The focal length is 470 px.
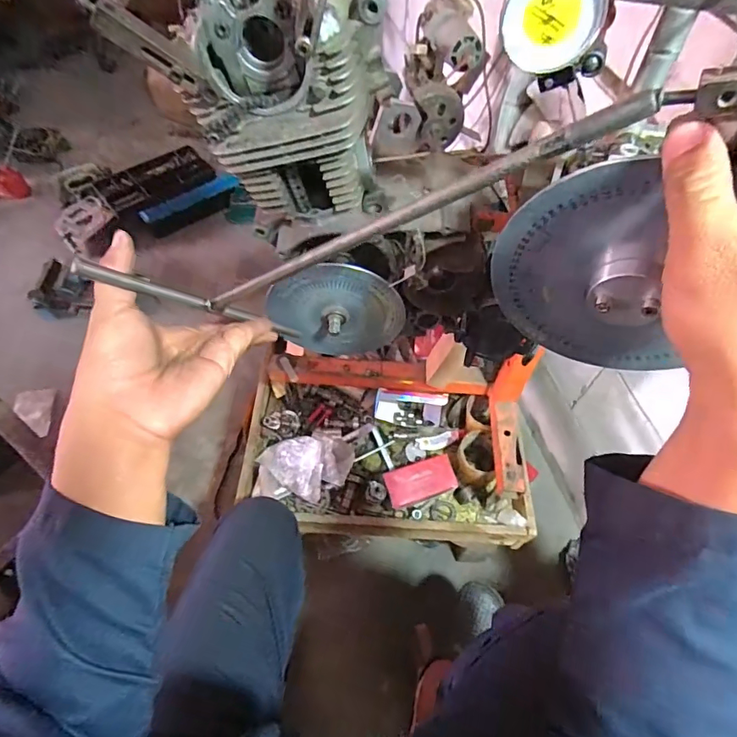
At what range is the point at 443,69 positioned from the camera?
3.108 feet

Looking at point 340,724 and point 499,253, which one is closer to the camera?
point 499,253

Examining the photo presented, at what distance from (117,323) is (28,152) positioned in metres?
2.192

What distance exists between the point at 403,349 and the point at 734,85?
797 mm

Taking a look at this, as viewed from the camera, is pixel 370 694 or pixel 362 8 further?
pixel 370 694

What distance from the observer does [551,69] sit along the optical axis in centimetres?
29.2

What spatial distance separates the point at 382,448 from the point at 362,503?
11.5cm

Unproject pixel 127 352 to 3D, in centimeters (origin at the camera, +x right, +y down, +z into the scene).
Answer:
(-15.3, -1.0, 30.1)

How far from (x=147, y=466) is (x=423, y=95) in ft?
2.827

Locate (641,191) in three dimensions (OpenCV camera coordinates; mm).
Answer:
(138, -90, 239)

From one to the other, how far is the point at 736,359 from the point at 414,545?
1026 millimetres

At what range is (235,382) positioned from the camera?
1262mm

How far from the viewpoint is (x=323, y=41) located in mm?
376

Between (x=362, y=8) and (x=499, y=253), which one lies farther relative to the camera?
(x=362, y=8)

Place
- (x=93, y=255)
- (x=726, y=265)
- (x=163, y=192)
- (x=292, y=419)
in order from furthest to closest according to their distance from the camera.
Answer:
(x=163, y=192) > (x=93, y=255) > (x=292, y=419) > (x=726, y=265)

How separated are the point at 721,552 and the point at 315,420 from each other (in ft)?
2.663

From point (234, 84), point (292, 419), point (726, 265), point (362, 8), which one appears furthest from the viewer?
point (292, 419)

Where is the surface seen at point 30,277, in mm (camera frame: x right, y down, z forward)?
(-1325, -356, 1856)

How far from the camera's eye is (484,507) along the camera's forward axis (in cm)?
89.6

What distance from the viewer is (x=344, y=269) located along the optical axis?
19.15 inches

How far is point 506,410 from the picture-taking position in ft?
2.715

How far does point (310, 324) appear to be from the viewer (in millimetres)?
554

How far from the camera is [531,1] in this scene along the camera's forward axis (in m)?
0.267
